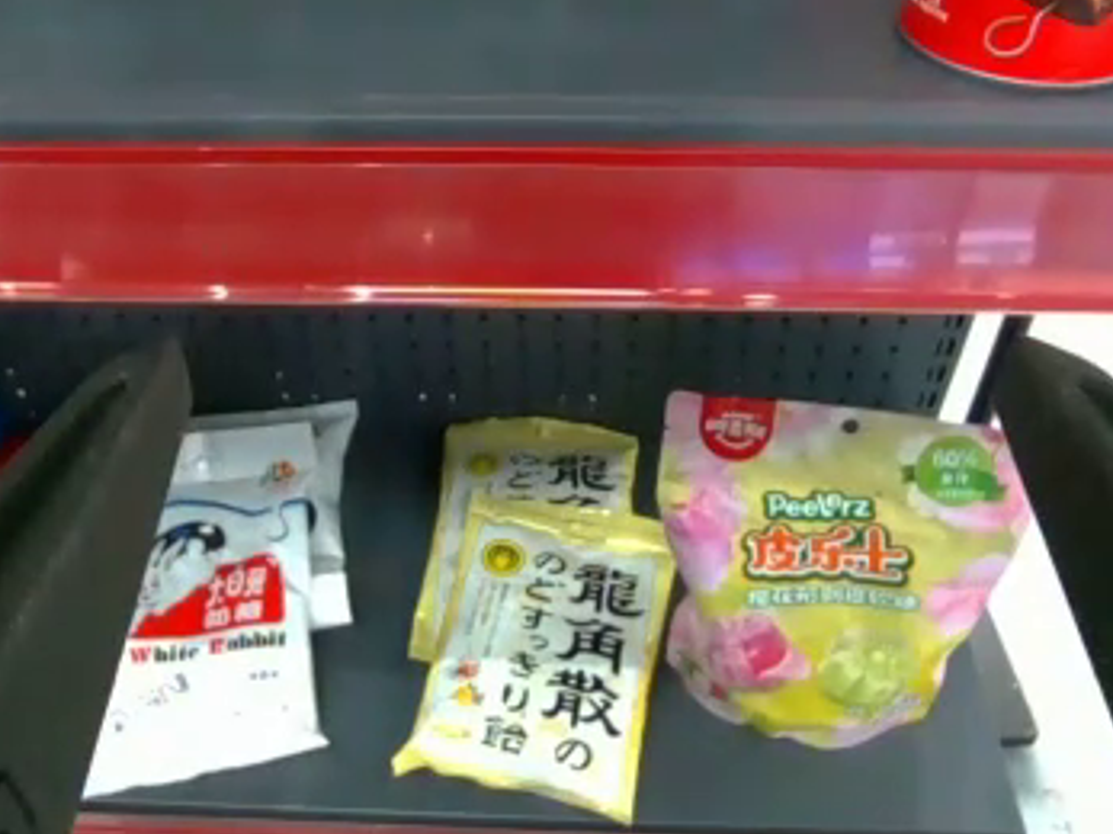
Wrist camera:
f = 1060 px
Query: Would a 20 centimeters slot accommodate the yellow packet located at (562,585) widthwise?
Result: yes
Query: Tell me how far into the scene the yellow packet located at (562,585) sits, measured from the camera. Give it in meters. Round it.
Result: 0.65
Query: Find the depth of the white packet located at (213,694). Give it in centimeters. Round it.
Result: 60
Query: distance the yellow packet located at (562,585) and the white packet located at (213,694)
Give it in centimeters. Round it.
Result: 21
